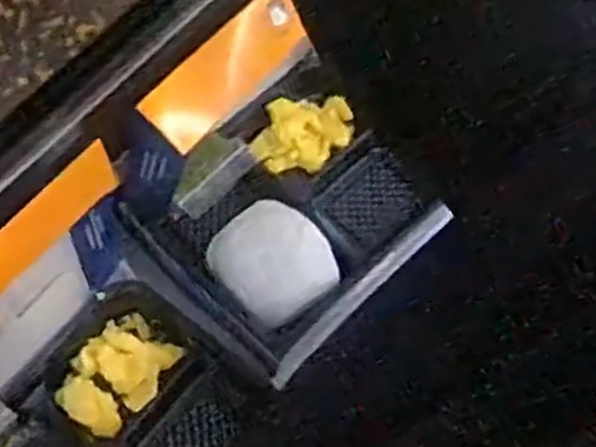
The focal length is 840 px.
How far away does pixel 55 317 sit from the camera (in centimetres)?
58.5

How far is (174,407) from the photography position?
22.87 inches

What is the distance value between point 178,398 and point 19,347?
0.117m

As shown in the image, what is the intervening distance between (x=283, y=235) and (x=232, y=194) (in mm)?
58

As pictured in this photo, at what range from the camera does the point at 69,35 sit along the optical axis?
543 millimetres

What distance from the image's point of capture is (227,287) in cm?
61.6

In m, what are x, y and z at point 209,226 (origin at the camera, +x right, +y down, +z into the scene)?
(-0.070, 0.003, 0.656)

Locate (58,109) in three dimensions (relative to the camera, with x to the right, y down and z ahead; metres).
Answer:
(-0.154, -0.072, 0.530)

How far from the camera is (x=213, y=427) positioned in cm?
55.9

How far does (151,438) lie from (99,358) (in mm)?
71

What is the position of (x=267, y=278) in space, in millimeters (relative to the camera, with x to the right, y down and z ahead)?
(-23, 41, 612)

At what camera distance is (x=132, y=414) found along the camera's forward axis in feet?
1.904

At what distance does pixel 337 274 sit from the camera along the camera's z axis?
2.061 ft

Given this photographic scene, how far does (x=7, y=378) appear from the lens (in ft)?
1.821

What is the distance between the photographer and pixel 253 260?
0.618m
